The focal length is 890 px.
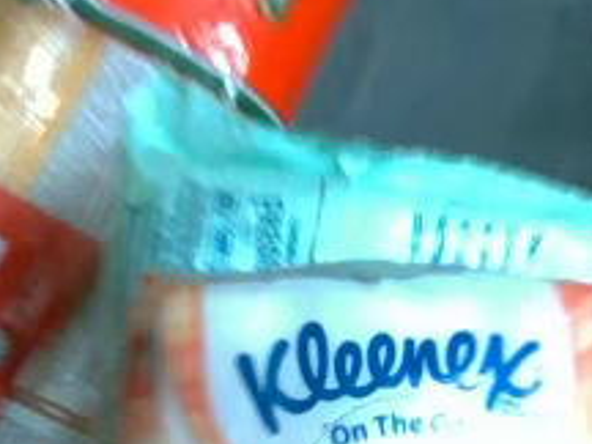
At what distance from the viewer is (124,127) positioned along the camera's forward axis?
0.20m

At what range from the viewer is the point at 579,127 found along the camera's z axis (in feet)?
0.78

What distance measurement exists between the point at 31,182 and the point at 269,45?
64mm

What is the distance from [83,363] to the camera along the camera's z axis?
186 millimetres

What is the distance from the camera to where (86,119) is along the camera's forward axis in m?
0.20

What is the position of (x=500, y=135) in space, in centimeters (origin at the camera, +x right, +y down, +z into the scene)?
(5.3, -2.2, 23.6)

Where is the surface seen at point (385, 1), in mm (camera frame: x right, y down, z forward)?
(24, -58, 242)

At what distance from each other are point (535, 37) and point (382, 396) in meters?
0.18

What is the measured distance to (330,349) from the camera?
87 mm

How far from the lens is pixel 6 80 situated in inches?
7.78

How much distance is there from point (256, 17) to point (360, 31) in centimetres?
3.8

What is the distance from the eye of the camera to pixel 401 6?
24.2 centimetres

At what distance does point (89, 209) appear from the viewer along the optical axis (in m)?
0.19

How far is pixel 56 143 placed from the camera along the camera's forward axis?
7.62 inches

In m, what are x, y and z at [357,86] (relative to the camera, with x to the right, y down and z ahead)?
(0.016, -0.035, 0.237)
